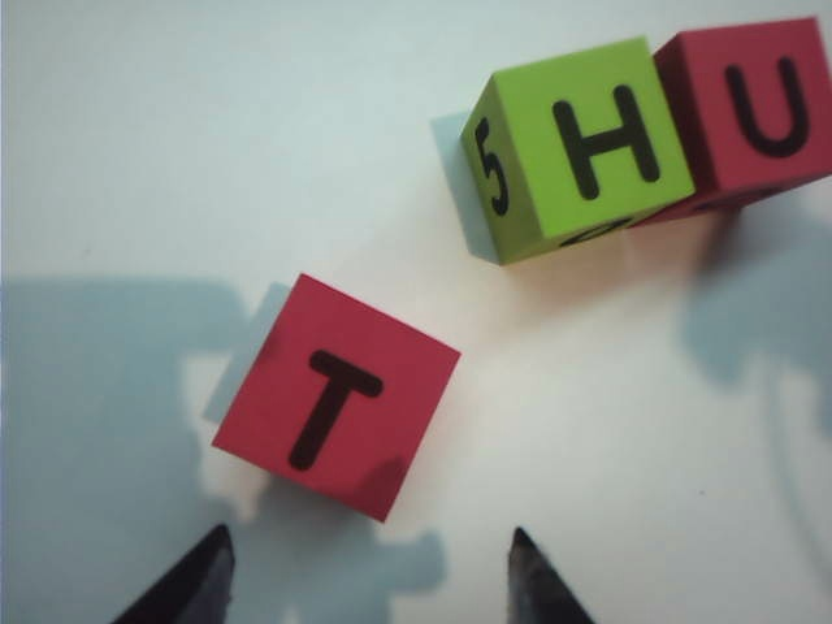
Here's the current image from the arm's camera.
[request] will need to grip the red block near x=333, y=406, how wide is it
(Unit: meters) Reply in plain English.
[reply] Side to side, the width of the red block near x=333, y=406 is about 0.049 m.
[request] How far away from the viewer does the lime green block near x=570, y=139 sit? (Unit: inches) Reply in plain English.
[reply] The estimated depth of the lime green block near x=570, y=139 from the camera is 6.8 in.
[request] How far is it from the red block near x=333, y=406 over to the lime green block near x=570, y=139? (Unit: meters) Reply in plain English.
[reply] The distance separating the red block near x=333, y=406 and the lime green block near x=570, y=139 is roughly 0.102 m.
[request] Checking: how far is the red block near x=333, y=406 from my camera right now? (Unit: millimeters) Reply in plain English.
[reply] Along the camera's viewing axis, the red block near x=333, y=406 is 158 mm out.
